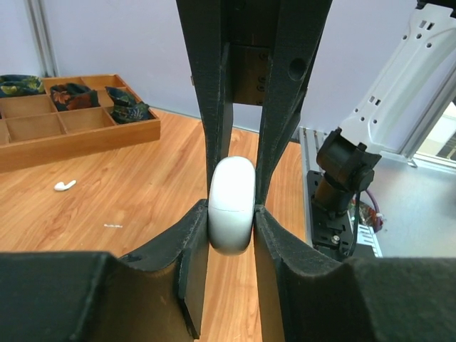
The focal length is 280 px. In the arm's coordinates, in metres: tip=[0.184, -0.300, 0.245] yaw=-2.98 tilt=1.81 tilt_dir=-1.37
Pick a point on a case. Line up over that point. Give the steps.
Case: at (231, 204)
Spot straight below the gripper: (231, 208)
Error right in the picture: about -0.003 m
Error up in the picture: about -0.022 m
Picture right, in the arm's axes = (cos(yaw), sin(yaw)) = (cos(-2.98), sin(-2.98)) = (-0.987, -0.161)
Picture up, in the arm's axes = (-sin(yaw), cos(yaw)) = (0.161, -0.987)
Move = error right * picture right + error up * picture up = -0.003 * (-0.987, -0.161) + (-0.022) * (0.161, -0.987) = (-0.001, 0.022) m
Target = tip + move = (0.184, -0.300) + (-0.001, 0.022) = (0.183, -0.278) m
Length of the move = sqrt((-0.001)^2 + 0.022^2) = 0.022 m
Lined up already (within 0.02 m)? 0.022 >= 0.02, so no
